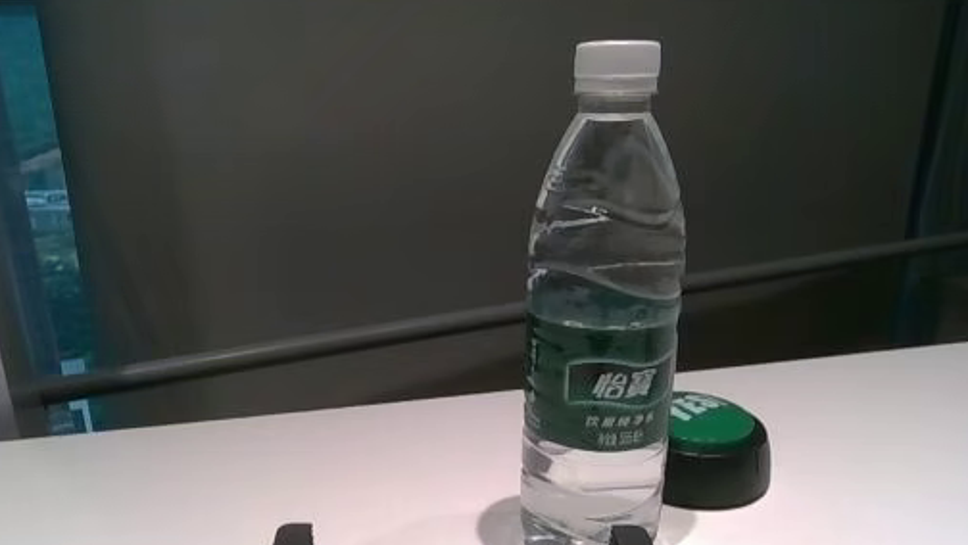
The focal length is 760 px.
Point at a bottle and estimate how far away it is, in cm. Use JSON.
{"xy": [605, 267], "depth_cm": 28.5}
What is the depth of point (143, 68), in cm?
79.6
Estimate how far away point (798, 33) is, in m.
1.029
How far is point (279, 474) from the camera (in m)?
0.435
